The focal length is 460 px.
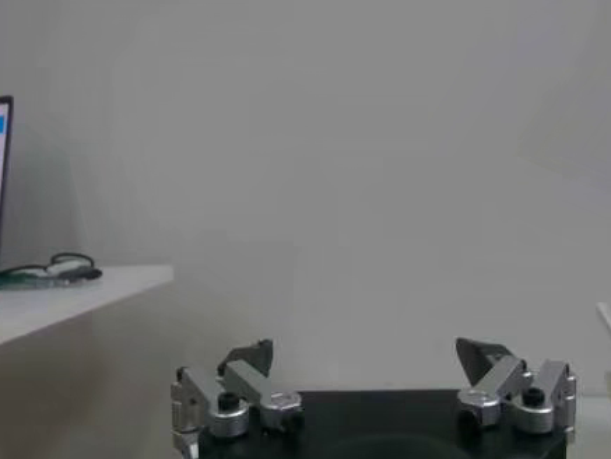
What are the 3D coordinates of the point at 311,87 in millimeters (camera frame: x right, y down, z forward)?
(9, -195, 639)

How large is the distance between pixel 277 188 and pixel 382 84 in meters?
0.204

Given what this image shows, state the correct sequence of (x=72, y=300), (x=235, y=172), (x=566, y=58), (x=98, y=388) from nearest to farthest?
(x=72, y=300) → (x=566, y=58) → (x=235, y=172) → (x=98, y=388)

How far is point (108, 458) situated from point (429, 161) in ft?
2.392

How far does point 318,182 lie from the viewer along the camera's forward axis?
650 millimetres

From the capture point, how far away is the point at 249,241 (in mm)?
691

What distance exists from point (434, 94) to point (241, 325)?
0.434m

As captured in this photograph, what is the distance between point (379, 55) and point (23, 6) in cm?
58.3

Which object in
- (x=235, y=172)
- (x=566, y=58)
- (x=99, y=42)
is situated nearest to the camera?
(x=566, y=58)

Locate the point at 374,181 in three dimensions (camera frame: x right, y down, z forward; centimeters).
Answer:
(9.5, -6.6, 62.5)

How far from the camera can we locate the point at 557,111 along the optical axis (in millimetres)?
547

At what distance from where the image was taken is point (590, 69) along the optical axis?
53.1 cm

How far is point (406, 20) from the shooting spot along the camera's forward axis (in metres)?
0.591

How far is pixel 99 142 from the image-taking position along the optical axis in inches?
29.58

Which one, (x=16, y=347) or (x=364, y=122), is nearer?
(x=364, y=122)

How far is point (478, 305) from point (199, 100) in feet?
1.623

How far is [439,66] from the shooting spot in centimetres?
58.4

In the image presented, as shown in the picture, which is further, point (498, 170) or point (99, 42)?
point (99, 42)

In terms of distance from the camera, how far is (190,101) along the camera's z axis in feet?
2.285

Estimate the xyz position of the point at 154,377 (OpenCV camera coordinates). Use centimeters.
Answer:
(-24.5, 24.1, 76.4)

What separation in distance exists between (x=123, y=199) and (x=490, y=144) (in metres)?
0.554

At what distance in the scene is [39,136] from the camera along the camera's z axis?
785 mm

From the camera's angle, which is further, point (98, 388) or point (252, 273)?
point (98, 388)
